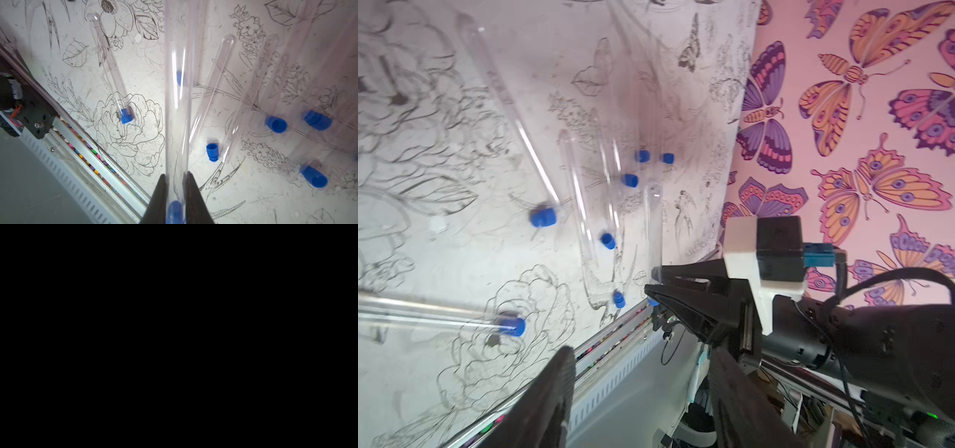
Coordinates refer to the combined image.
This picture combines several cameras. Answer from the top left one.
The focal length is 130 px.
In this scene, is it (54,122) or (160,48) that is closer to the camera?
(160,48)

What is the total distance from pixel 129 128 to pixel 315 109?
0.805ft

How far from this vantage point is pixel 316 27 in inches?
5.27

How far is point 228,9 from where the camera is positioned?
0.494ft

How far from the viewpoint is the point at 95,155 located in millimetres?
235

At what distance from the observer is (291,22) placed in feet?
0.453

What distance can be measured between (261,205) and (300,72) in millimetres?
168

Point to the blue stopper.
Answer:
(174, 211)

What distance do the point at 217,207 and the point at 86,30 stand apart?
12.94 inches

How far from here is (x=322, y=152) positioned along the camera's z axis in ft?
0.487

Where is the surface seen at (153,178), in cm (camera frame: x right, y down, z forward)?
(-3.8, 10.6, 21.0)

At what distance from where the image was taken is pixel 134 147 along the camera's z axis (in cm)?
21.1

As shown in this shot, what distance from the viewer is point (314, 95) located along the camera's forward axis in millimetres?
142

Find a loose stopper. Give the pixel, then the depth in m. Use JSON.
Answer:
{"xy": [212, 152], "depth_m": 0.166}

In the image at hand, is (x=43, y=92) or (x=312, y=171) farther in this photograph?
(x=43, y=92)

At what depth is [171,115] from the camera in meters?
0.186

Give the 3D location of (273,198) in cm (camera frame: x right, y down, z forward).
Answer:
(13.2, 11.2, 17.0)

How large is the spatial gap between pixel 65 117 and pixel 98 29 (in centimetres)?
16.2

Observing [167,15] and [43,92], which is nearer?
[167,15]
